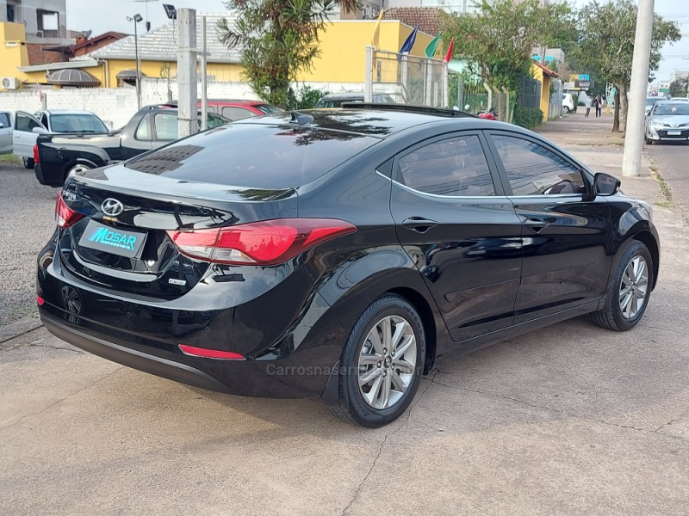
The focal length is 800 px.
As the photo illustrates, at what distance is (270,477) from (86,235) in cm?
152

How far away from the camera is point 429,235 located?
424cm

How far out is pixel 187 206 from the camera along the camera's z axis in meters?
3.62

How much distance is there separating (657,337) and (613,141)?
2655 centimetres

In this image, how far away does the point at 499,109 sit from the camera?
1177 inches

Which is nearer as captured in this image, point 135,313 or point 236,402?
point 135,313

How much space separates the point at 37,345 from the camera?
535 cm

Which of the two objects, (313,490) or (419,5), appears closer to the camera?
(313,490)

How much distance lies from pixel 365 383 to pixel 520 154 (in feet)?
6.58

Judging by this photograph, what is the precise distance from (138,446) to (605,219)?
3565 mm

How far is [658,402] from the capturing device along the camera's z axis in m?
4.66

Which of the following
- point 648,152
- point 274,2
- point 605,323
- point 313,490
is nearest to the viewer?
point 313,490

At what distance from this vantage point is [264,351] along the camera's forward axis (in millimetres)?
3625

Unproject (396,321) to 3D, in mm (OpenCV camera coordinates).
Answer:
(271, 329, 4152)

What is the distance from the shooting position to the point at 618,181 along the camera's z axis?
5695 millimetres

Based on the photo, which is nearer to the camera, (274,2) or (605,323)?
(605,323)

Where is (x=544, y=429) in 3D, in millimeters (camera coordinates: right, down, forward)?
(1057, 907, 4215)

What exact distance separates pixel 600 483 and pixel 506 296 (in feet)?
4.73

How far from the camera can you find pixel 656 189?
609 inches

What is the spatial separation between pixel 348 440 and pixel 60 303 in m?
1.62

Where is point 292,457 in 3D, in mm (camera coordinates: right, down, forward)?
(-249, 953, 3816)

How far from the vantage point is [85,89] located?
29.8 meters

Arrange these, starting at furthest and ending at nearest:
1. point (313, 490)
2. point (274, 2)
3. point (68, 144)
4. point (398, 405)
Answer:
point (274, 2) > point (68, 144) > point (398, 405) > point (313, 490)
